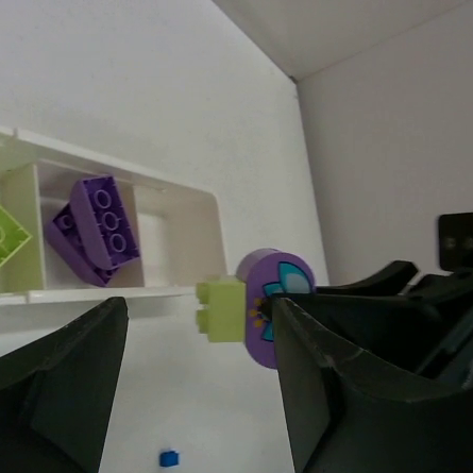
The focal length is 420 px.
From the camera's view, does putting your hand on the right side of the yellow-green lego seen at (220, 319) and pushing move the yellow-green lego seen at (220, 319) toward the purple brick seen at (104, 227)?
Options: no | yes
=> yes
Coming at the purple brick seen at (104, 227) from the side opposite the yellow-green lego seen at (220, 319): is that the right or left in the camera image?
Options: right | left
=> left
